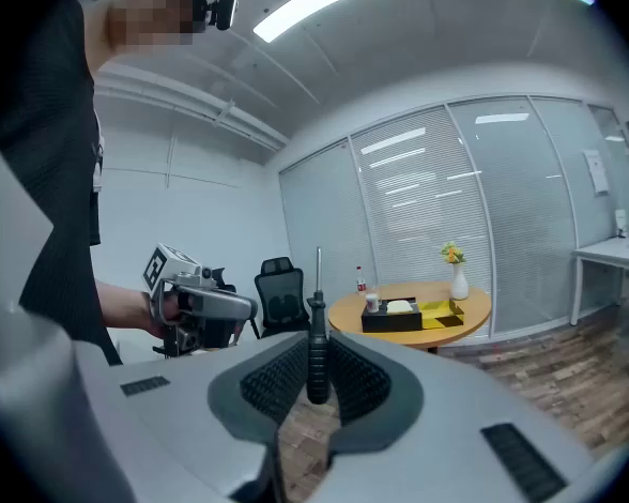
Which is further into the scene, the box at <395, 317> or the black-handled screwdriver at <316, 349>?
box
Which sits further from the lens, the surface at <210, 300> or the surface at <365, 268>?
surface at <365, 268>
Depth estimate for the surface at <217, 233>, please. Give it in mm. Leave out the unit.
1604
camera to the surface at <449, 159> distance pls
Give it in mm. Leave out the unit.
1097
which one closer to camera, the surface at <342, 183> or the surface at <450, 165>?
surface at <450, 165>
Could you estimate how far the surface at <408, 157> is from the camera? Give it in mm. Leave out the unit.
1307
